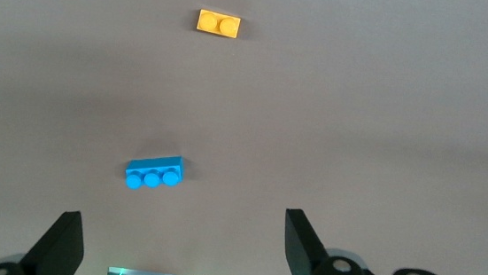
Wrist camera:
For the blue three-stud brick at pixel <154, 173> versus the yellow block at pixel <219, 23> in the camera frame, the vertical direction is down.
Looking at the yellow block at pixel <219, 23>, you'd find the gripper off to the left in this shot.
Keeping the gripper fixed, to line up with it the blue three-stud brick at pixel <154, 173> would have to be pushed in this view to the right.
